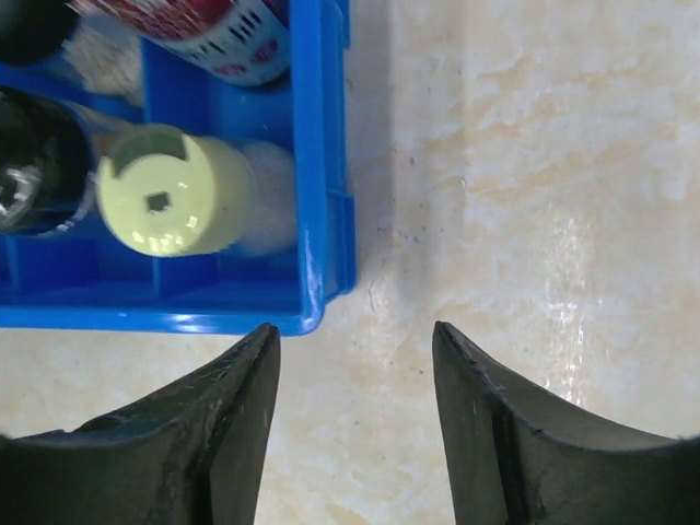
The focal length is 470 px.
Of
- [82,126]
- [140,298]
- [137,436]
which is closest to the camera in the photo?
[137,436]

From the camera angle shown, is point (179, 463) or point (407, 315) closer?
point (179, 463)

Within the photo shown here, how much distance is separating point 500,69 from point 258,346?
0.202 metres

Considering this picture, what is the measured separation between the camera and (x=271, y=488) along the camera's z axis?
0.987ft

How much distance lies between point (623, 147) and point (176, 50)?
21.5cm

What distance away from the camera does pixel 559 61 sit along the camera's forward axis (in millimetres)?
237

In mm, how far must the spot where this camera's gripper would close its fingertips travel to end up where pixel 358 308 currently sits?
127

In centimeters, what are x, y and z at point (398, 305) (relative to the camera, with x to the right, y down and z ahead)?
(2.8, 2.5, 27.0)

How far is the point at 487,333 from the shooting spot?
0.260 meters

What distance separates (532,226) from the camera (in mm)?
248

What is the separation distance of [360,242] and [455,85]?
99 mm

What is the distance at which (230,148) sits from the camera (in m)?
0.191

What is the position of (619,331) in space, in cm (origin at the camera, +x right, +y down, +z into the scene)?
(14.3, 3.7, 24.3)

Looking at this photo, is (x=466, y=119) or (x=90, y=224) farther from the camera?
(x=466, y=119)

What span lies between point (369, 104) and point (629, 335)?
0.614 feet

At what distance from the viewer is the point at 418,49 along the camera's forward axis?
25.3 centimetres

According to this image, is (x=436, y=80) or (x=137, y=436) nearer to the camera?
(x=137, y=436)

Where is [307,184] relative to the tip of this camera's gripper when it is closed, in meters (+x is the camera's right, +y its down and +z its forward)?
(-0.018, -0.052, 0.038)

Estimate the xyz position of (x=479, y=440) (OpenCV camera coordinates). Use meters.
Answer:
(0.025, 0.035, 0.090)

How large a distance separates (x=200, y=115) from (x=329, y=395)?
0.578 ft

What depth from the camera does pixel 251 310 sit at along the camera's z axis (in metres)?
0.202

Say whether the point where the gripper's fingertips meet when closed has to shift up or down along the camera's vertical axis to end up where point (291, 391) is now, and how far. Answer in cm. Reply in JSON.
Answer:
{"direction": "down", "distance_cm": 5.7}

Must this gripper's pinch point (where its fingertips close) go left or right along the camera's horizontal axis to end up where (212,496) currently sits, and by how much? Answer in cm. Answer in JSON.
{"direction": "left", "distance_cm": 2.6}

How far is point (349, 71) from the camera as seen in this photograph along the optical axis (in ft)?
0.862

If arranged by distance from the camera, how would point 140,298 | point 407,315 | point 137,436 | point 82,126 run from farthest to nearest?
1. point 407,315
2. point 140,298
3. point 82,126
4. point 137,436

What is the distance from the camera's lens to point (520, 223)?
25.0cm

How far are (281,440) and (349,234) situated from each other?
0.141 metres
